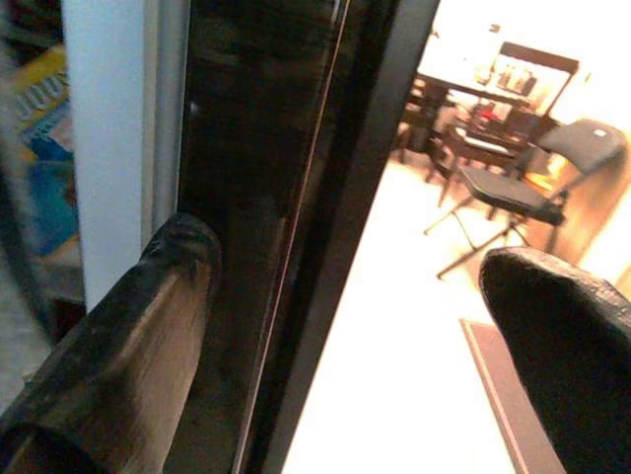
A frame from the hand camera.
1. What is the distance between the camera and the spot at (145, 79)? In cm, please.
8.6 centimetres
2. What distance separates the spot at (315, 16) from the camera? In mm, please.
84 millimetres
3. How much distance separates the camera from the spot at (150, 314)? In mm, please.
61 millimetres
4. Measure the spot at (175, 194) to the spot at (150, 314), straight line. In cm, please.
4.7 centimetres
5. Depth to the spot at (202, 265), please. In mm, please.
80 millimetres
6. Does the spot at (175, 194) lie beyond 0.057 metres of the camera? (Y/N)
Y
